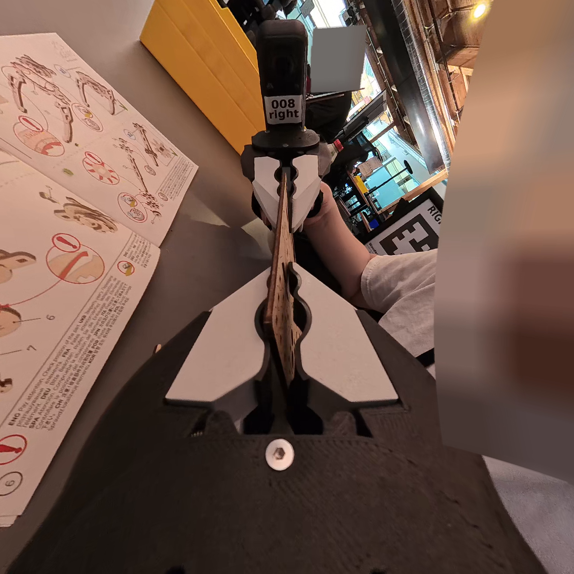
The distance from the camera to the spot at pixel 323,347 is 7.9 cm.
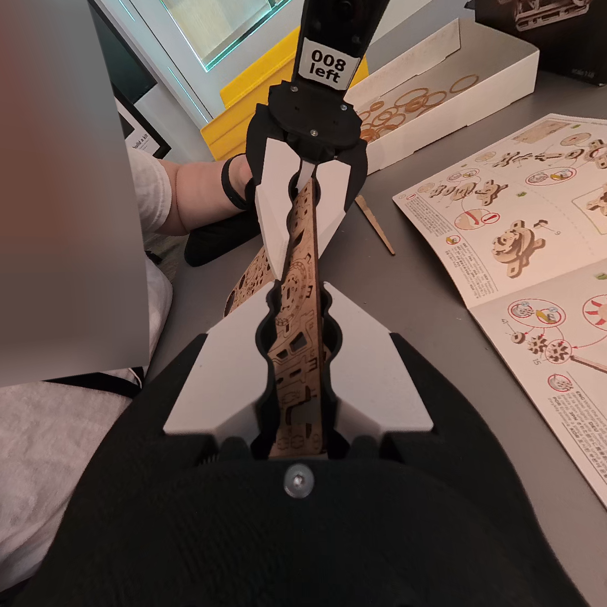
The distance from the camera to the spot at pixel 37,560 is 19.5 cm.
